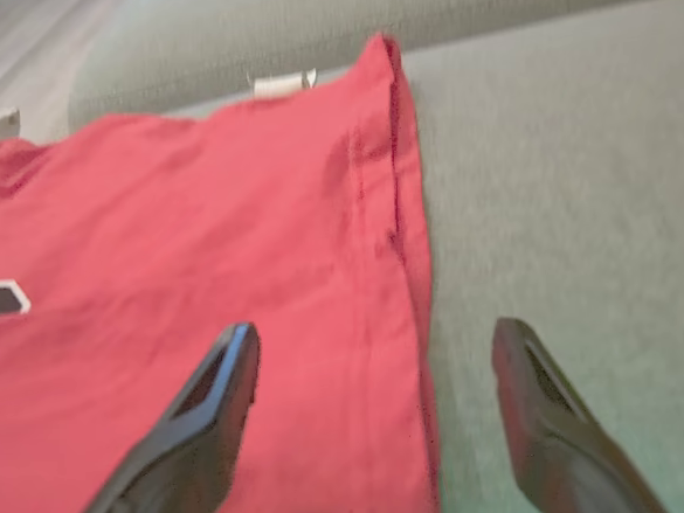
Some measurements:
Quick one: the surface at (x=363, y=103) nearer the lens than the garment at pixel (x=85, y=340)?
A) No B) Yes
A)
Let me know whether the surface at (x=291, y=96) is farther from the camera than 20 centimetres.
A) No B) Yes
B)
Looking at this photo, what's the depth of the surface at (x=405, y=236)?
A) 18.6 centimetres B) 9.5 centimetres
A)
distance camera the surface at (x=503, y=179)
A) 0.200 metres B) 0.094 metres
A)
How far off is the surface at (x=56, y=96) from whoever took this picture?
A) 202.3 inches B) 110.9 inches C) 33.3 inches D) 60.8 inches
D)
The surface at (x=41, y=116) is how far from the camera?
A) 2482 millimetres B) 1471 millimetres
B)
